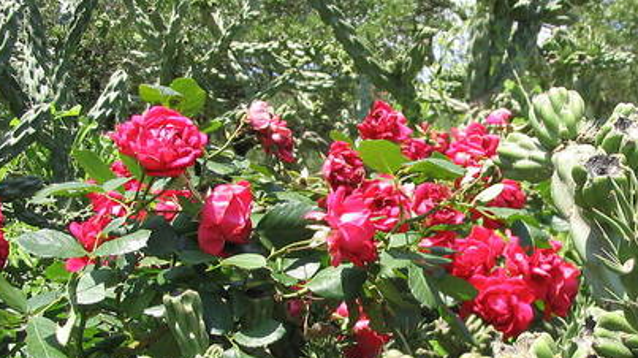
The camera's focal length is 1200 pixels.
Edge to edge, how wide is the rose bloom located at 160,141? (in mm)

The real-world width of the rose bloom located at 160,141 is close to 56 mm.

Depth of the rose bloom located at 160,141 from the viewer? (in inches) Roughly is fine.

The rose bloom located at 160,141 appears at a camera distance of 28 in.

